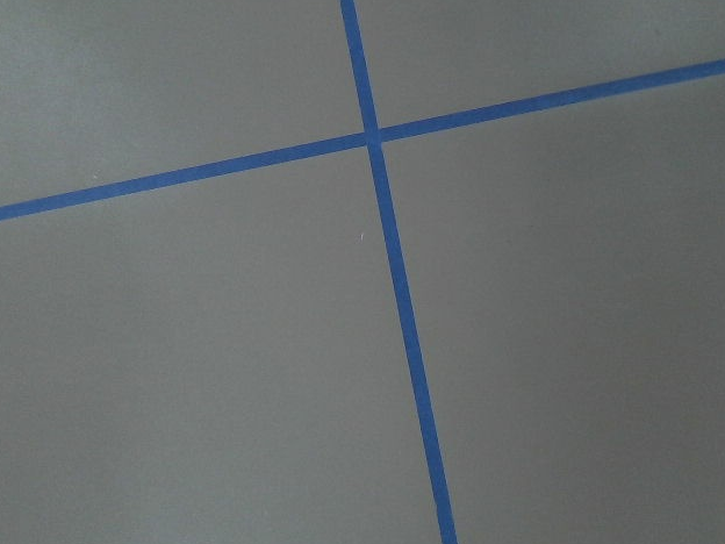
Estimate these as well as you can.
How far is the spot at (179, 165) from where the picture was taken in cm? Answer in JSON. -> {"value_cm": 38.8}
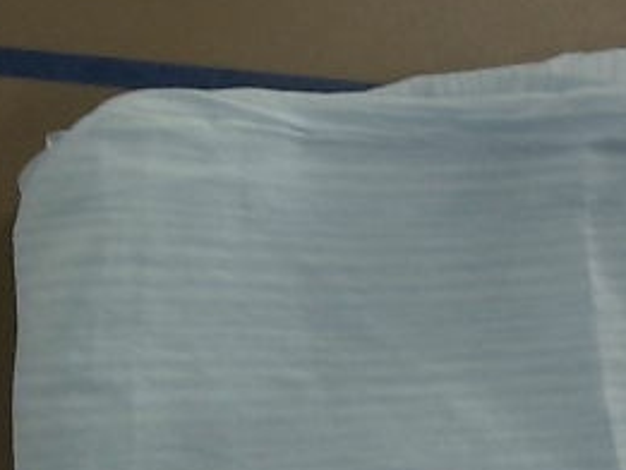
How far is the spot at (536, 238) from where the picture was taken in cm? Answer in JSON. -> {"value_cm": 35.5}
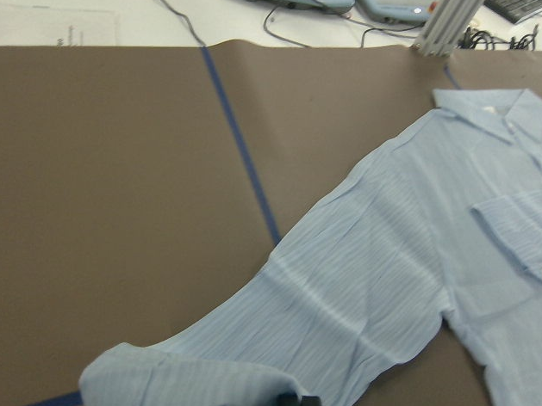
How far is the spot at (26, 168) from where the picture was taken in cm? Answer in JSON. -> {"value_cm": 37.2}
